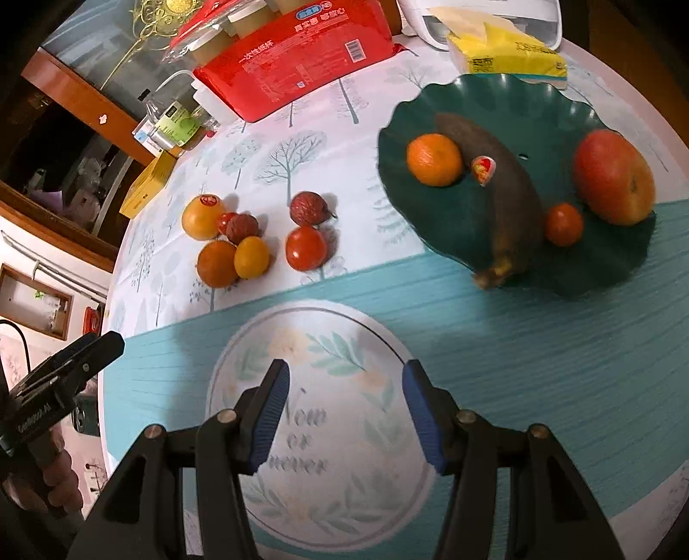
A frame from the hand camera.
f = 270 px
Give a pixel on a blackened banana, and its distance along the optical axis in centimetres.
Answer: column 508, row 189, 12 cm
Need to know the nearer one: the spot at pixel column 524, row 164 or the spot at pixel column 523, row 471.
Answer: the spot at pixel column 523, row 471
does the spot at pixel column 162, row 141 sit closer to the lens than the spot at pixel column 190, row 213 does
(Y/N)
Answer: N
